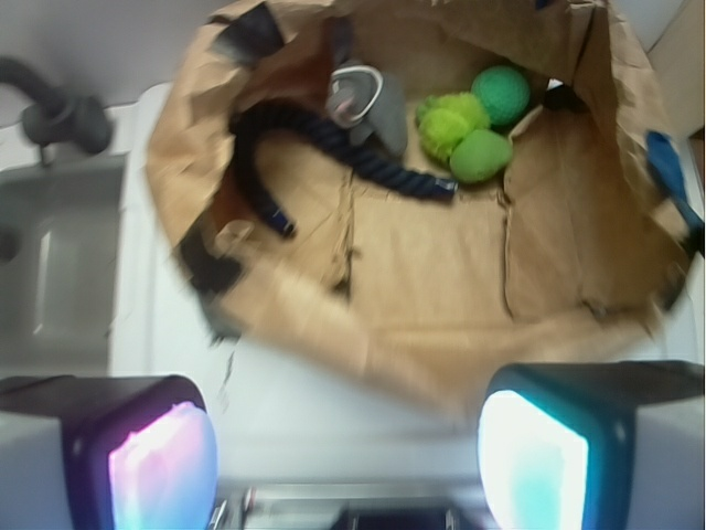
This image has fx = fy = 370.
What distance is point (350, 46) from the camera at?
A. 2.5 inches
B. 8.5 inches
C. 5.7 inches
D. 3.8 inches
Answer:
B.
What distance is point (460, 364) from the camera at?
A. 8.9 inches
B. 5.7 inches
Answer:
A.
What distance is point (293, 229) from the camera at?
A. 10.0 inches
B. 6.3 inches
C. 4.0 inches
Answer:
A.
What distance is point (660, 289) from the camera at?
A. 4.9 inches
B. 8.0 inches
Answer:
A.
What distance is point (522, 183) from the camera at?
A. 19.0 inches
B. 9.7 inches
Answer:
B.
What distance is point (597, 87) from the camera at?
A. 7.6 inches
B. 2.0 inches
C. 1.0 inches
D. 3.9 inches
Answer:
A.
